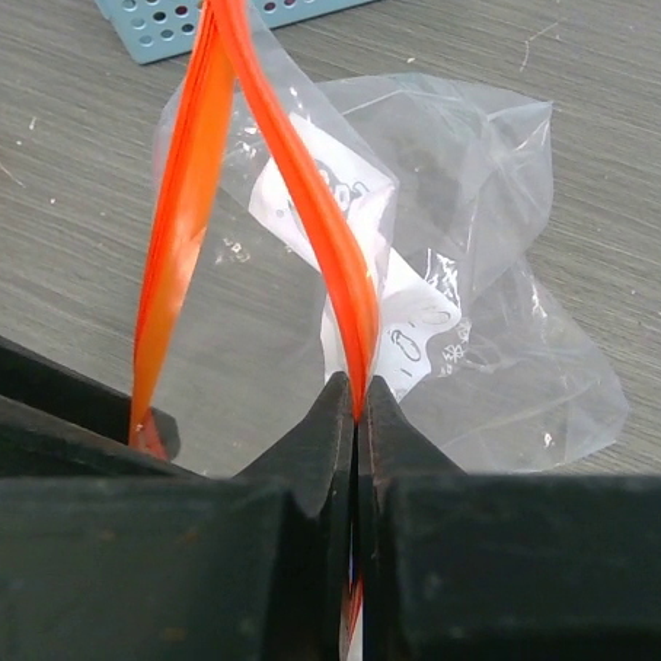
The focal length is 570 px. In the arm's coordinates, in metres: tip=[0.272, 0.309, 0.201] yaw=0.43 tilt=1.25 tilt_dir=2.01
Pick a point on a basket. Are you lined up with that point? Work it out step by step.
Basket: pixel (150, 2)
Where the gripper would land if lowered vertically: (366, 471)
Gap right in the image ≈ -0.138 m
Gap up in the image ≈ 0.283 m
Image right, in the arm's axes = (cos(yaw), sin(yaw)) = (cos(0.43), sin(0.43)) = (0.909, 0.417)
Image up, in the arm's axes = (-sin(yaw), cos(yaw)) = (-0.417, 0.909)
Move = gap right × image right + gap up × image up = -0.138 × (0.909, 0.417) + 0.283 × (-0.417, 0.909) = (-0.243, 0.200) m
Goal = tip + move = (0.272, 0.309) + (-0.243, 0.200) = (0.029, 0.509) m
Distance to move = √((-0.243)² + 0.200²) = 0.315 m
Lined up (within 0.02 m)? 0.315 ≥ 0.02, so no
